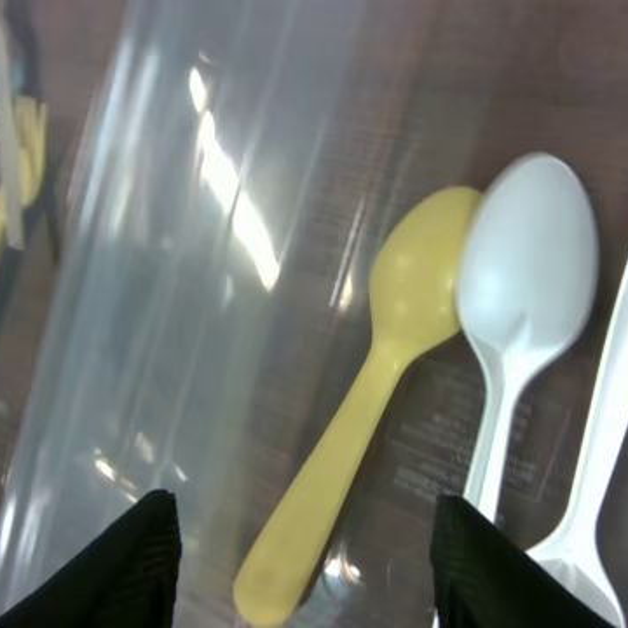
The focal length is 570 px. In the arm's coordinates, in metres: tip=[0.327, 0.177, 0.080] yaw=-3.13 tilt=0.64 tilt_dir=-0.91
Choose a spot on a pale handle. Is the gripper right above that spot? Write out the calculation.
Pale handle: pixel (278, 569)
Where the gripper would land: (425, 441)
Gap right in the image ≈ -0.050 m
Gap up in the image ≈ -0.046 m
Image right, in the arm's axes = (cos(yaw), sin(yaw)) = (cos(-3.13), sin(-3.13)) = (-1.000, -0.012)
Image up, in the arm's axes = (-sin(yaw), cos(yaw)) = (0.012, -1.000)
Move = gap right × image right + gap up × image up = -0.050 × (-1.000, -0.012) + (-0.046) × (0.012, -1.000) = (0.049, 0.047) m
New position = tip + move = (0.327, 0.177) + (0.049, 0.047) = (0.376, 0.224) m
Distance to move = √(0.049² + 0.047²) = 0.068 m
Lined up (within 0.02 m)? 0.068 ≥ 0.02, so no
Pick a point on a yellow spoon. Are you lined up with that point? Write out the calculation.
Yellow spoon: pixel (412, 281)
Where the gripper would land: (425, 441)
Gap right in the image ≈ -0.002 m
Gap up in the image ≈ 0.049 m
Image right, in the arm's axes = (cos(yaw), sin(yaw)) = (cos(-3.13), sin(-3.13)) = (-1.000, -0.012)
Image up, in the arm's axes = (-sin(yaw), cos(yaw)) = (0.012, -1.000)
Move = gap right × image right + gap up × image up = -0.002 × (-1.000, -0.012) + 0.049 × (0.012, -1.000) = (0.003, -0.049) m
New position = tip + move = (0.327, 0.177) + (0.003, -0.049) = (0.330, 0.128) m
Distance to move = √(0.003² + (-0.049)²) = 0.049 m
Lined up (within 0.02 m)? 0.049 ≥ 0.02, so no
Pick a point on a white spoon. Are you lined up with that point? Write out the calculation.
White spoon: pixel (529, 262)
Where the gripper would land: (425, 441)
Gap right in the image ≈ 0.032 m
Gap up in the image ≈ 0.053 m
Image right, in the arm's axes = (cos(yaw), sin(yaw)) = (cos(-3.13), sin(-3.13)) = (-1.000, -0.012)
Image up, in the arm's axes = (-sin(yaw), cos(yaw)) = (0.012, -1.000)
Move = gap right × image right + gap up × image up = 0.032 × (-1.000, -0.012) + 0.053 × (0.012, -1.000) = (-0.031, -0.053) m
New position = tip + move = (0.327, 0.177) + (-0.031, -0.053) = (0.296, 0.124) m
Distance to move = √((-0.031)² + (-0.053)²) = 0.061 m
Lined up (within 0.02 m)? 0.061 ≥ 0.02, so no
